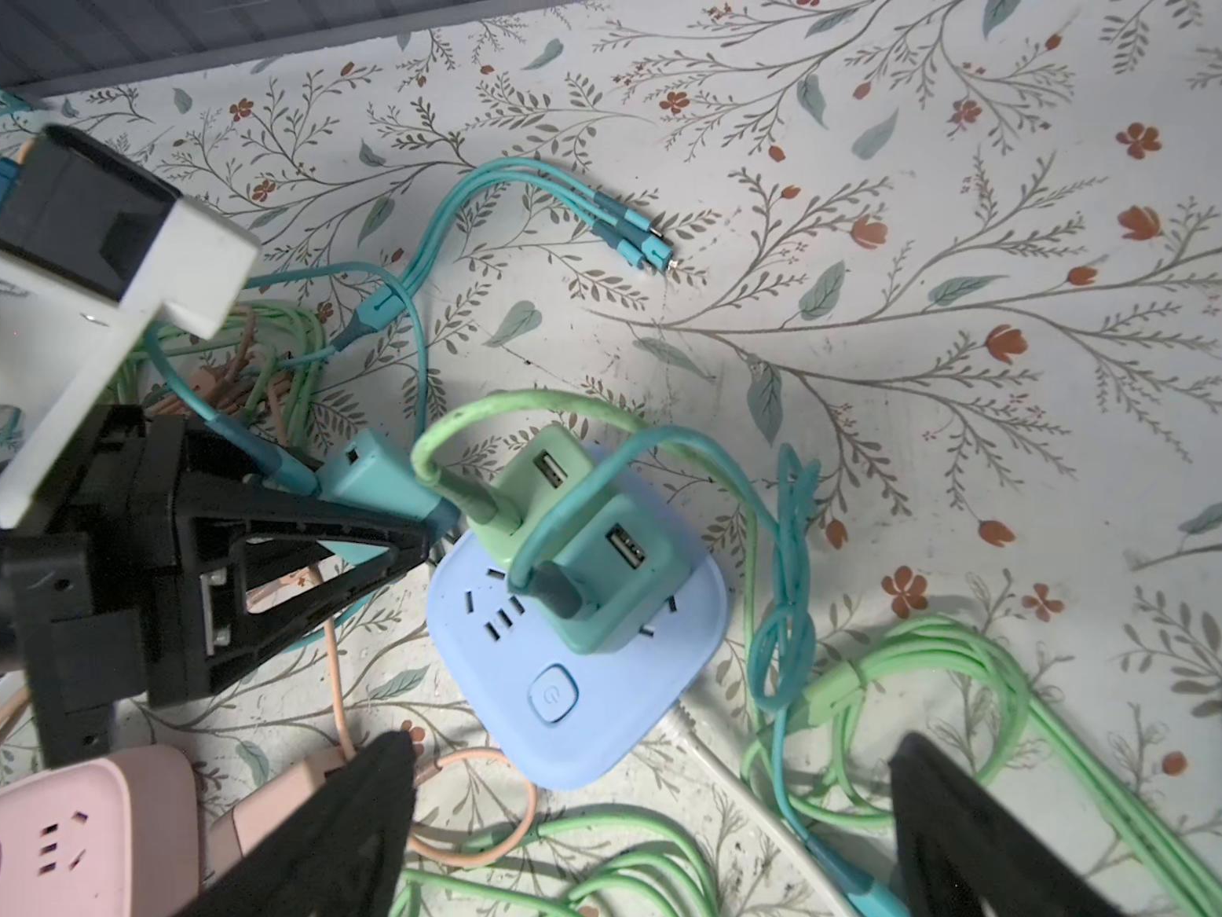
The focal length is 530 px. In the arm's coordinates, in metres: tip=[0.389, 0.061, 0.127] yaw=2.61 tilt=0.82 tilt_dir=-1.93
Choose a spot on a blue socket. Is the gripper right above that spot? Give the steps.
Blue socket: pixel (579, 701)
Spot straight below the gripper: (702, 705)
Gap right in the picture: about -0.040 m
Gap up in the picture: about 0.003 m
Picture right, in the arm's axes = (cos(yaw), sin(yaw)) = (cos(2.61), sin(2.61)) = (-0.862, 0.507)
Picture up, in the arm's axes = (-sin(yaw), cos(yaw)) = (-0.507, -0.862)
Move = gap right * picture right + gap up * picture up = -0.040 * (-0.862, 0.507) + 0.003 * (-0.507, -0.862) = (0.033, -0.023) m
Target = tip + move = (0.389, 0.061) + (0.033, -0.023) = (0.422, 0.038) m
Length of the move = sqrt(0.033^2 + (-0.023)^2) = 0.040 m
Lined up (within 0.02 m)? 0.040 >= 0.02, so no
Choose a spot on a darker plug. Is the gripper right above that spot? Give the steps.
Darker plug: pixel (620, 589)
Spot straight below the gripper: (702, 705)
Gap right in the picture: about -0.015 m
Gap up in the picture: about 0.033 m
Picture right, in the arm's axes = (cos(yaw), sin(yaw)) = (cos(2.61), sin(2.61)) = (-0.862, 0.507)
Picture up, in the arm's axes = (-sin(yaw), cos(yaw)) = (-0.507, -0.862)
Move = gap right * picture right + gap up * picture up = -0.015 * (-0.862, 0.507) + 0.033 * (-0.507, -0.862) = (-0.004, -0.036) m
Target = tip + move = (0.389, 0.061) + (-0.004, -0.036) = (0.385, 0.025) m
Length of the move = sqrt((-0.004)^2 + (-0.036)^2) = 0.036 m
Lined up (within 0.02 m)? 0.036 >= 0.02, so no
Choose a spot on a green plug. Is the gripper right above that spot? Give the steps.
Green plug: pixel (534, 481)
Spot straight below the gripper: (702, 705)
Gap right in the picture: about -0.041 m
Gap up in the picture: about 0.063 m
Picture right, in the arm's axes = (cos(yaw), sin(yaw)) = (cos(2.61), sin(2.61)) = (-0.862, 0.507)
Picture up, in the arm's axes = (-sin(yaw), cos(yaw)) = (-0.507, -0.862)
Move = gap right * picture right + gap up * picture up = -0.041 * (-0.862, 0.507) + 0.063 * (-0.507, -0.862) = (0.003, -0.075) m
Target = tip + move = (0.389, 0.061) + (0.003, -0.075) = (0.392, -0.014) m
Length of the move = sqrt(0.003^2 + (-0.075)^2) = 0.075 m
Lined up (within 0.02 m)? 0.075 >= 0.02, so no
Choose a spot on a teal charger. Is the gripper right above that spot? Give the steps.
Teal charger: pixel (366, 481)
Spot straight below the gripper: (702, 705)
Gap right in the picture: about -0.126 m
Gap up in the picture: about 0.078 m
Picture right, in the arm's axes = (cos(yaw), sin(yaw)) = (cos(2.61), sin(2.61)) = (-0.862, 0.507)
Picture up, in the arm's axes = (-sin(yaw), cos(yaw)) = (-0.507, -0.862)
Move = gap right * picture right + gap up * picture up = -0.126 * (-0.862, 0.507) + 0.078 * (-0.507, -0.862) = (0.069, -0.131) m
Target = tip + move = (0.389, 0.061) + (0.069, -0.131) = (0.458, -0.070) m
Length of the move = sqrt(0.069^2 + (-0.131)^2) = 0.148 m
Lined up (within 0.02 m)? 0.148 >= 0.02, so no
